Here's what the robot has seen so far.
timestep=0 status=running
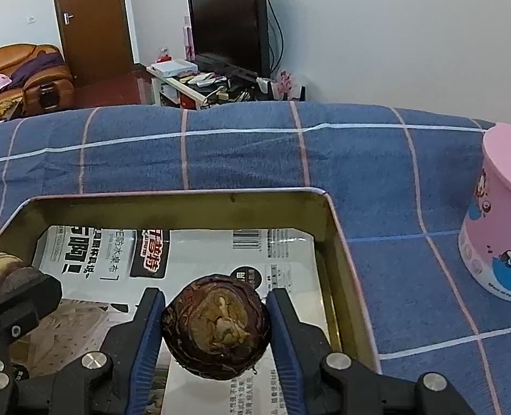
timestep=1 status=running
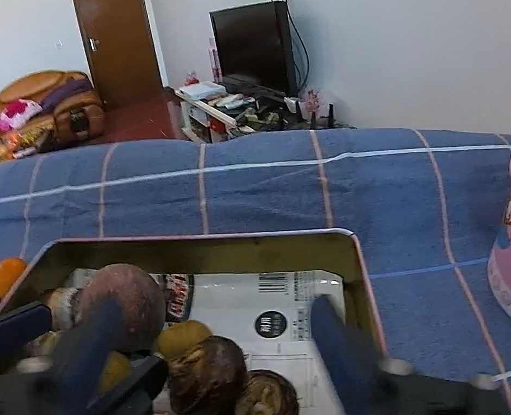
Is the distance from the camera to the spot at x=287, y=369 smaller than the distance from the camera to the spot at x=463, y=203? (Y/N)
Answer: Y
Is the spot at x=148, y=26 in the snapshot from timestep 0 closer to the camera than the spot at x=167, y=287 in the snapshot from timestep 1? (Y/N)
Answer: N
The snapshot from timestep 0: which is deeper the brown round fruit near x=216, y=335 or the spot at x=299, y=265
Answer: the spot at x=299, y=265
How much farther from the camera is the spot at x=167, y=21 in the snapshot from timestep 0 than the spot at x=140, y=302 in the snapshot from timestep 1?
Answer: 239.8 centimeters
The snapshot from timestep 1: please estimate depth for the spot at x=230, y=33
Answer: 166.9 centimeters
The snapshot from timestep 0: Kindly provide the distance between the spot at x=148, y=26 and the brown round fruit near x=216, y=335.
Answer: 370.5 centimeters
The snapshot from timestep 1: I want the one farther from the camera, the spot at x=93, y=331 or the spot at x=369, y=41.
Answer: the spot at x=369, y=41
